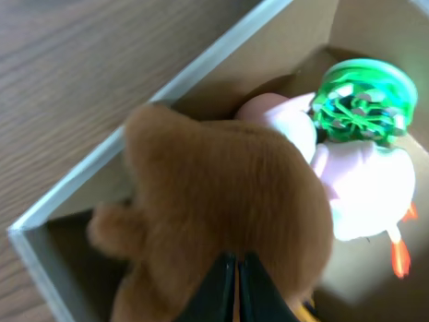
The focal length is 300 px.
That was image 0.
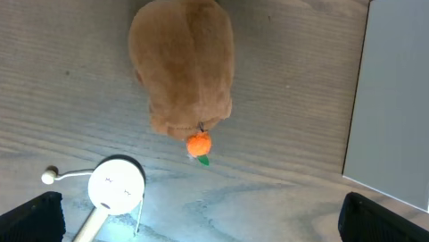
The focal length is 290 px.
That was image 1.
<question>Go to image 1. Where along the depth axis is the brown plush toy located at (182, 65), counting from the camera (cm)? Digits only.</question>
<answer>19.6</answer>
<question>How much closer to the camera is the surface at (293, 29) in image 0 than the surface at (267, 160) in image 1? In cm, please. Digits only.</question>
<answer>15.8</answer>
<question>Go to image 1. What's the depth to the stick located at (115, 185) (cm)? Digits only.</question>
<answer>26.6</answer>
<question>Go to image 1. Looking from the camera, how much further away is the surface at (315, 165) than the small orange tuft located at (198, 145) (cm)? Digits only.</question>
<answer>7.3</answer>
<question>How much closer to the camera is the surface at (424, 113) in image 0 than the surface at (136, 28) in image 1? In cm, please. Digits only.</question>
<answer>5.7</answer>
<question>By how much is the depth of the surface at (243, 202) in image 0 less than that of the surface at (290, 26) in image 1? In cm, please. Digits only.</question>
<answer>18.6</answer>
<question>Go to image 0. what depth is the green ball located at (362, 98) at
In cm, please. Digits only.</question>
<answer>14.9</answer>
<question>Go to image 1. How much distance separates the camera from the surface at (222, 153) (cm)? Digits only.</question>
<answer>29.1</answer>
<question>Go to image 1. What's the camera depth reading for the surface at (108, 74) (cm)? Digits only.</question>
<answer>26.7</answer>
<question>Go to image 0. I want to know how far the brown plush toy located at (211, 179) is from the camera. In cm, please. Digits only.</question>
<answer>11.1</answer>
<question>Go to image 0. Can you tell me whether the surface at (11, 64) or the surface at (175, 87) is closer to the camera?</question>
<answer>surface at (175, 87)</answer>
